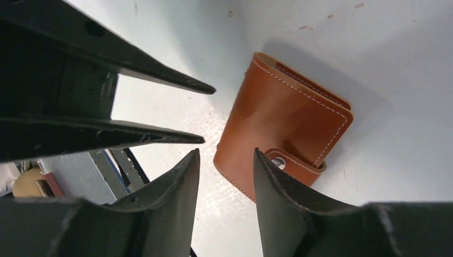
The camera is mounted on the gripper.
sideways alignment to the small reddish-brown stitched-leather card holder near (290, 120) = 41mm right.
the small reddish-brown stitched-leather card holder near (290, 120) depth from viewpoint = 146mm.
